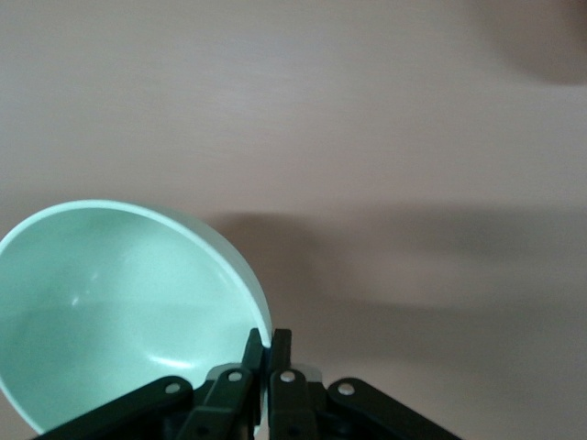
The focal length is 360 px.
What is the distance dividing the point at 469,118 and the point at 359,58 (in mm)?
73

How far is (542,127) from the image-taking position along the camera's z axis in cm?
19.9

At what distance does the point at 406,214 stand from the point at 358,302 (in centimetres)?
6.5

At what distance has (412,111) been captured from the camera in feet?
0.69

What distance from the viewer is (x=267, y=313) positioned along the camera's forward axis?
0.506 feet

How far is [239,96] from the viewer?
0.22 metres

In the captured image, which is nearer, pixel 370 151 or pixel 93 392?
pixel 93 392

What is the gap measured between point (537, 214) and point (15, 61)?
1.169 feet

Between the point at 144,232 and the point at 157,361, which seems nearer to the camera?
the point at 144,232

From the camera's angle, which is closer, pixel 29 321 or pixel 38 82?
pixel 29 321

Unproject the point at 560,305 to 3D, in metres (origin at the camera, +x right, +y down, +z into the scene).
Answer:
(0.162, 0.052, 0.215)

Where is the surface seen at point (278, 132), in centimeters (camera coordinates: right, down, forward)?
(-1.1, -5.6, 22.4)

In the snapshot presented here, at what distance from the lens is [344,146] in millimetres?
219

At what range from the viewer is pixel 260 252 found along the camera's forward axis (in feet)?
0.79

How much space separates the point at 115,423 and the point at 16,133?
0.25 m

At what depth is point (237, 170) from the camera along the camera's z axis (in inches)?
9.19

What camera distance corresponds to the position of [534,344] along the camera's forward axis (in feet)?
0.73

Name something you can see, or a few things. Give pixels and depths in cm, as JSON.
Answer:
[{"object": "green bowl", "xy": [119, 293], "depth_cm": 17.7}]
